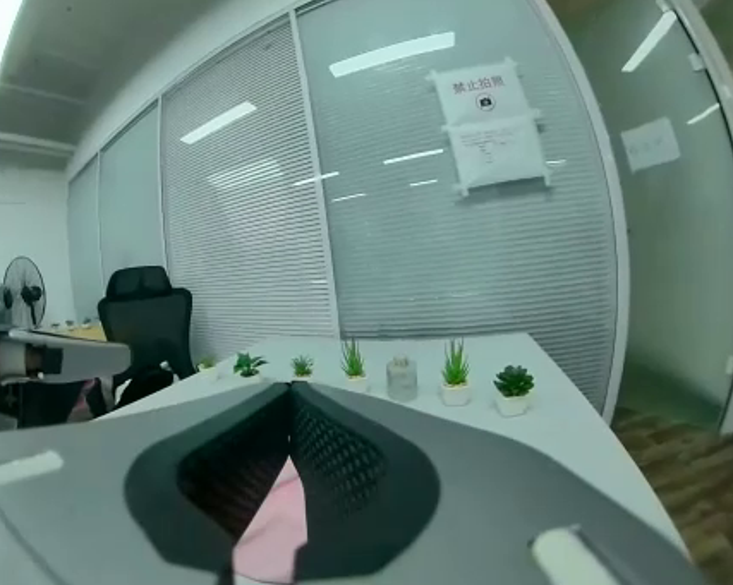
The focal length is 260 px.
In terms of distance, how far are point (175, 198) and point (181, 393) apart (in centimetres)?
122.6

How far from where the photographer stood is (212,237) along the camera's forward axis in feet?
3.828

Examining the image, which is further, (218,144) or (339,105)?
(218,144)

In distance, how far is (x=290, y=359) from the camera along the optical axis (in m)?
0.847

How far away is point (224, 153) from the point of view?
3.511 ft

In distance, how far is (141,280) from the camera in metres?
1.010

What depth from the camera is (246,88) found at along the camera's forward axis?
0.983 meters

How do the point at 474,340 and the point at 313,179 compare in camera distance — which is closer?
the point at 474,340

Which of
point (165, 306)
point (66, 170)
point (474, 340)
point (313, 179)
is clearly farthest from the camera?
point (66, 170)

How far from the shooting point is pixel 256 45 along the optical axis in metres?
0.929

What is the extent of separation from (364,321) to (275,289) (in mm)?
426

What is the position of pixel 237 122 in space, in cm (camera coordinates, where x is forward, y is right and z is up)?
(102.5, -61.4, 86.4)

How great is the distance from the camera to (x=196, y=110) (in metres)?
1.069

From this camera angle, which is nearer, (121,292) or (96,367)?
(96,367)

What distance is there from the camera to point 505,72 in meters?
0.766

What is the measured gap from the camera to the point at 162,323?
42.80 inches

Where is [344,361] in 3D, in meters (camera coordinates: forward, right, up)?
(0.823, -0.065, -0.218)

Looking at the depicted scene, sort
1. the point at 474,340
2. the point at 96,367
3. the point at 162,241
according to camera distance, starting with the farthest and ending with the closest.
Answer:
1. the point at 162,241
2. the point at 474,340
3. the point at 96,367

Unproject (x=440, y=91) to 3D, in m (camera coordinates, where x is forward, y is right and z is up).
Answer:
(0.832, 0.322, 0.733)

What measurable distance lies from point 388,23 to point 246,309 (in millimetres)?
1500

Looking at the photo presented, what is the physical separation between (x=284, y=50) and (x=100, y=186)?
6.846 ft

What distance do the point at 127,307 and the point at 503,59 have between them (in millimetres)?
2050

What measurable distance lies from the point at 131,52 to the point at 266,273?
2576 mm
